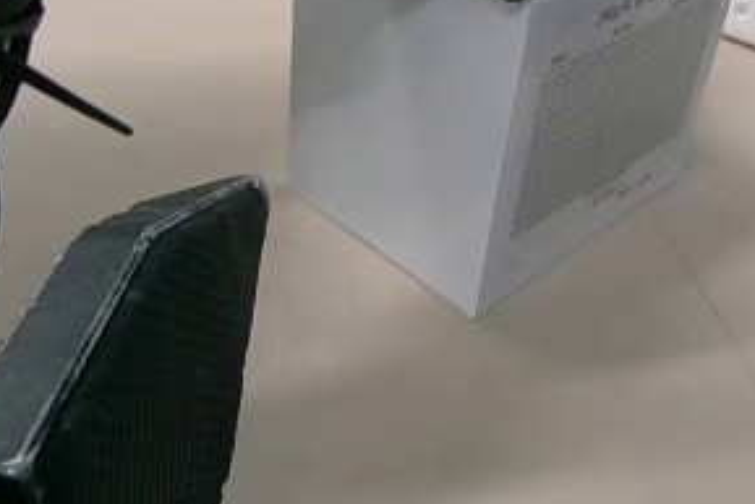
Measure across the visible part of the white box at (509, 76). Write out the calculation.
Physical size: about 18.6 cm
Edge pixels: (295, 17), (690, 127)
Apparent size = sqrt((690 - 295)^2 + (127 - 17)^2) = 410 px
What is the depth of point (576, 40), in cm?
36.2
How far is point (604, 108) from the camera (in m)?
0.403
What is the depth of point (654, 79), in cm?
42.8
